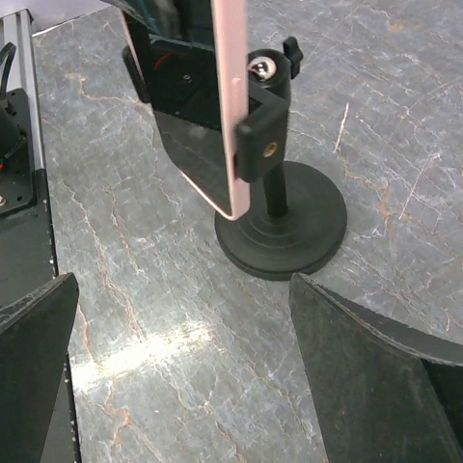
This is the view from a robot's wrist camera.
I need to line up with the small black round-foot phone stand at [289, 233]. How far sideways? 3.5 inches right
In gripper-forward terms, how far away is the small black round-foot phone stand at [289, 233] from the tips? 4.8 inches
